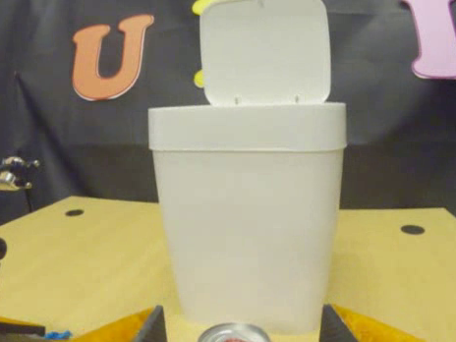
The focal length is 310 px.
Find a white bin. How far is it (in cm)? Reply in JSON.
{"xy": [248, 151], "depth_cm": 28.3}
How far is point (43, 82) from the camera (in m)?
0.903
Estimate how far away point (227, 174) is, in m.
0.294
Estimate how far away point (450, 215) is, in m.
0.662
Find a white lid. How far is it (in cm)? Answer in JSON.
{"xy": [261, 28], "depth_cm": 41.9}
